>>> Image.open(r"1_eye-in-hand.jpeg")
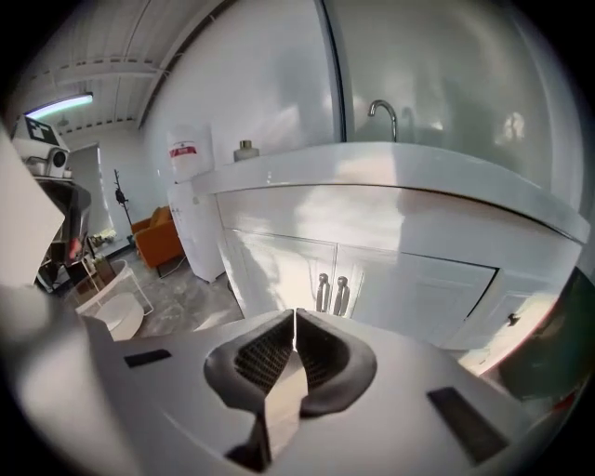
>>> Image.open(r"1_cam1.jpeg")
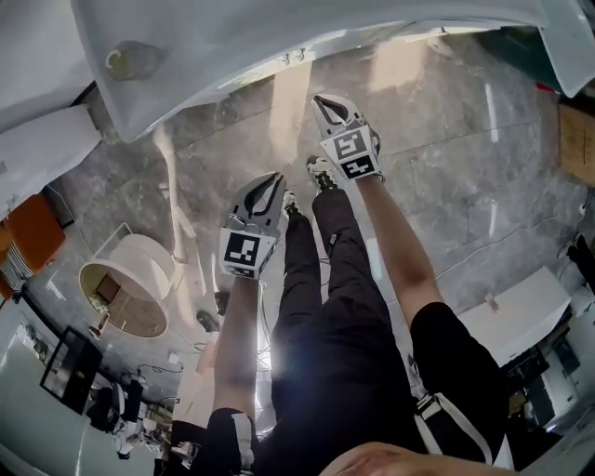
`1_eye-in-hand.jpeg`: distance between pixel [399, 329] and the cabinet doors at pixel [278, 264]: 291 millimeters
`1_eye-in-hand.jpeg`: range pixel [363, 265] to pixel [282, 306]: 251 millimeters
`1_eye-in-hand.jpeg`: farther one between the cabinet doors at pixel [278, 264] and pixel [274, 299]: Pixel [274, 299]
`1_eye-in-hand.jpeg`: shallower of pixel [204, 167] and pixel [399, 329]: Pixel [399, 329]
